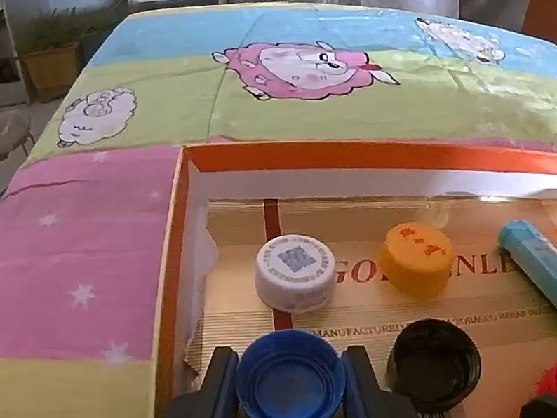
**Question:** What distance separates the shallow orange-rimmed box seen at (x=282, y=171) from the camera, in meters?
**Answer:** 0.184m

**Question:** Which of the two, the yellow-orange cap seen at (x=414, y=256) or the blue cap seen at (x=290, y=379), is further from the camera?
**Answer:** The yellow-orange cap

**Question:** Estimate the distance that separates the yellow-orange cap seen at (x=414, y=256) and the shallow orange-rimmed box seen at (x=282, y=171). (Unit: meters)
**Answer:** 0.067m

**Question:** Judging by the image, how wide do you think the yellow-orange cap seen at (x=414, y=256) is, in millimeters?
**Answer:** 28mm

